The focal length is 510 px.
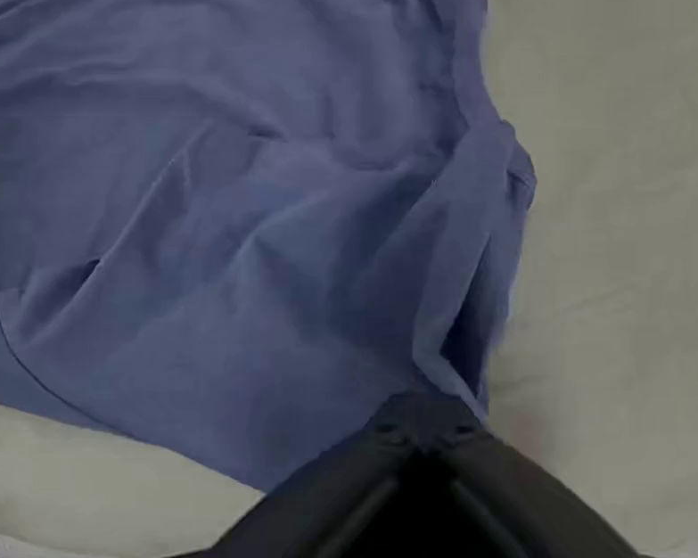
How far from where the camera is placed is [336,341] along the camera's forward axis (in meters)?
0.19

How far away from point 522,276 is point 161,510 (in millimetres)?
175

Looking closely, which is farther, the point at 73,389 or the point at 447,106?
the point at 447,106

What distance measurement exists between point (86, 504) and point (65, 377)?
51 mm

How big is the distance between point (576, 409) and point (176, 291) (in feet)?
0.54

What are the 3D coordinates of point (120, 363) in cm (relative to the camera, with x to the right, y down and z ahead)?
(-9.1, 3.6, 19.3)

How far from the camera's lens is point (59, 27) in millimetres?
305

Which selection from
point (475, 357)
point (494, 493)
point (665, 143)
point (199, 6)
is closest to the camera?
point (494, 493)

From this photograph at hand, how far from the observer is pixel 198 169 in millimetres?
227

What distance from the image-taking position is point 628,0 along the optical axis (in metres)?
0.30

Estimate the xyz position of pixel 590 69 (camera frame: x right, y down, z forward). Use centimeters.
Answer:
(14.8, -12.7, 26.8)

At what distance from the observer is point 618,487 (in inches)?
6.49

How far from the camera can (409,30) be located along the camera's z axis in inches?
11.08

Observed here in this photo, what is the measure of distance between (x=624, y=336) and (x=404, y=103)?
0.15 m

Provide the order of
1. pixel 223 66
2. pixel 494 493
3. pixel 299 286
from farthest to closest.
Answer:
pixel 223 66 > pixel 299 286 > pixel 494 493

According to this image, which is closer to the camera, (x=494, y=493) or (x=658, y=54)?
(x=494, y=493)

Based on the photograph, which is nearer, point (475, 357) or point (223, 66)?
point (475, 357)

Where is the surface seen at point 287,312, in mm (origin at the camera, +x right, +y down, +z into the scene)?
(-23, 13, 194)

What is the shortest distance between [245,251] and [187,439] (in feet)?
0.25

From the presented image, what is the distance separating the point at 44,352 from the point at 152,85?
161 mm

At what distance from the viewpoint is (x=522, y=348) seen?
0.19 metres

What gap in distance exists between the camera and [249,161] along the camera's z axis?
9.02 inches

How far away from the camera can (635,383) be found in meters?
0.18
